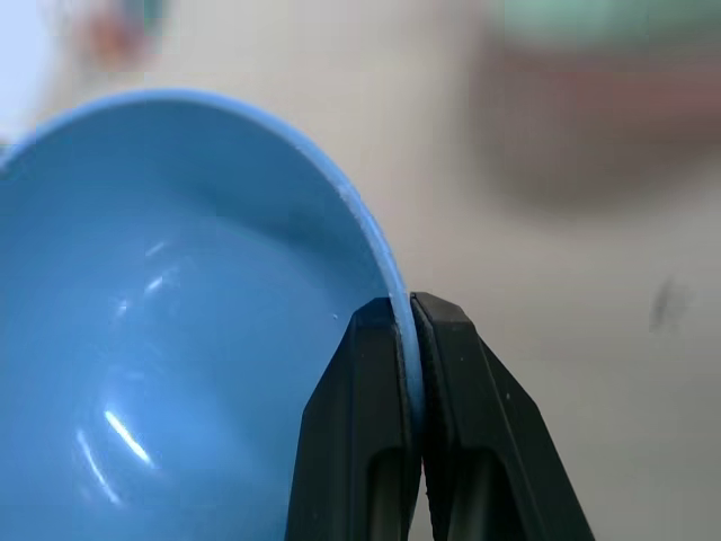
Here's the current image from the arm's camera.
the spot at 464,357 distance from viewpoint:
2.7 inches
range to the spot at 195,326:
5.3 inches
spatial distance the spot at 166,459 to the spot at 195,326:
1.7 inches
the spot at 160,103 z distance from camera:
3.7 inches
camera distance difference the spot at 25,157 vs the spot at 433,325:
1.2 inches
